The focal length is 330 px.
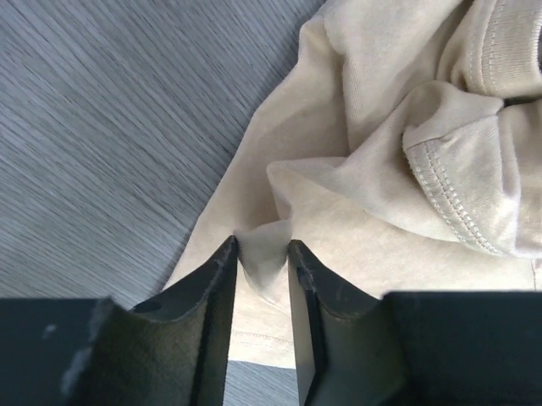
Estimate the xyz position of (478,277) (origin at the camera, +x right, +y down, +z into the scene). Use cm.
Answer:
(11.7, 4.1, 18.7)

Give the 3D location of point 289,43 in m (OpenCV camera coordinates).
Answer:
(0.007, -0.065, 0.134)

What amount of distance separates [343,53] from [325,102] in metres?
0.02

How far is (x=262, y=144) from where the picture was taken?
5.76 inches

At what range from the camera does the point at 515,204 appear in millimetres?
117

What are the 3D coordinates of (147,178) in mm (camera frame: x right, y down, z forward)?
(-54, -11, 144)

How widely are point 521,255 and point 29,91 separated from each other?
7.78 inches

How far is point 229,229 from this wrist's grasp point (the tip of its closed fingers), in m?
0.02

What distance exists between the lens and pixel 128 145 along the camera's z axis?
0.14 metres

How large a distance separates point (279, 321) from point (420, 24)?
16.1cm

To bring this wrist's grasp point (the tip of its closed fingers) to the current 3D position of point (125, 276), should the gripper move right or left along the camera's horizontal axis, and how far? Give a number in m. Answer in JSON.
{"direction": "left", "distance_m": 0.068}

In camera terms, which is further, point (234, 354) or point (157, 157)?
point (234, 354)

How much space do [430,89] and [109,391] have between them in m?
0.15

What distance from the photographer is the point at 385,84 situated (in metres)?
0.13

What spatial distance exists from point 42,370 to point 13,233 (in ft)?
0.47

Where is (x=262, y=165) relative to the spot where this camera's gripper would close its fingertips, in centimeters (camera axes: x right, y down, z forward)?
(-0.1, -3.6, 0.0)

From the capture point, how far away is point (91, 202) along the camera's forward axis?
0.14m

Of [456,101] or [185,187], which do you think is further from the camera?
[185,187]

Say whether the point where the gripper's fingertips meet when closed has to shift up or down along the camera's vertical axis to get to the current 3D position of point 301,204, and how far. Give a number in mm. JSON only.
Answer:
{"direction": "up", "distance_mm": 18}

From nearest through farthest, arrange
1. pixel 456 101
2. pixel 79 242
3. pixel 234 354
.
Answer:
pixel 456 101 < pixel 79 242 < pixel 234 354

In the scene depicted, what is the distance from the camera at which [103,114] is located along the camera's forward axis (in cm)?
13.0

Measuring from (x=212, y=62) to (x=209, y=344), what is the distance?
105mm

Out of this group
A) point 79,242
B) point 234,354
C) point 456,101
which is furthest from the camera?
point 234,354

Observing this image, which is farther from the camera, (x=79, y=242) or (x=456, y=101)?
(x=79, y=242)

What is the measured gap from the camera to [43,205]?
0.14 m

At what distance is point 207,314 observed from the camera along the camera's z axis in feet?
0.23

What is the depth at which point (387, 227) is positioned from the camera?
0.534 ft
